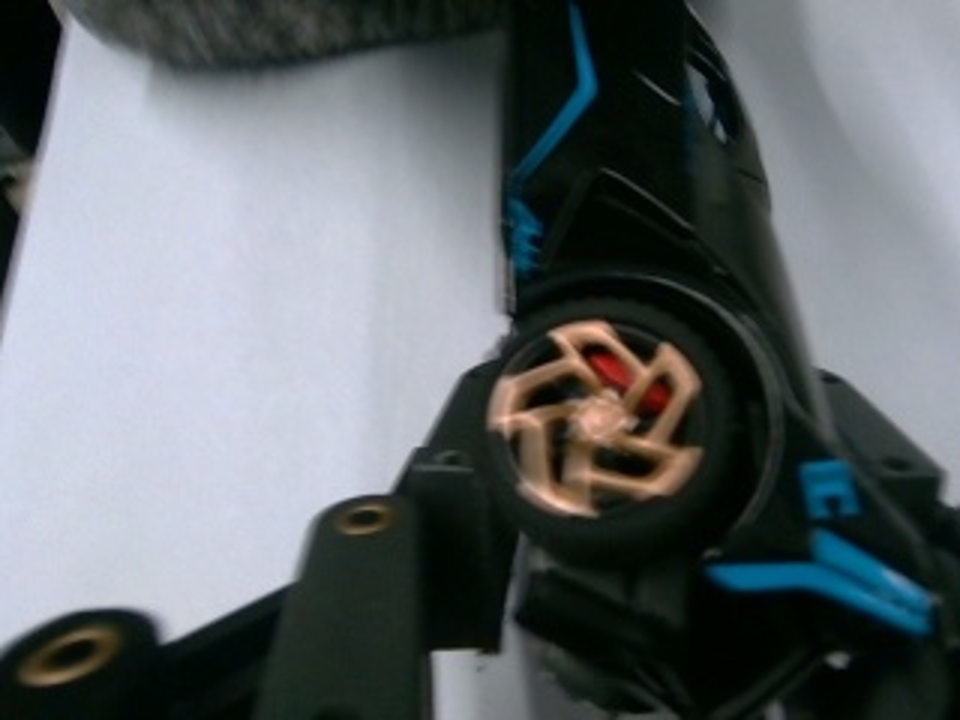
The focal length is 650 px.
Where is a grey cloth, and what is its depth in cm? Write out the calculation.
Location: (196, 34)
Endpoints: (97, 34), (454, 34)
Size in pixels = 454 - 97 = 357 px
Physical size ≈ 9.6 cm
Distance from the camera = focal length × physical size / size in pixels = 650 × 9.6 / 357 = 17.5 cm
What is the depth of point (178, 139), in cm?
16.0
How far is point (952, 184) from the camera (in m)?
0.140
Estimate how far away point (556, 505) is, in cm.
7.0
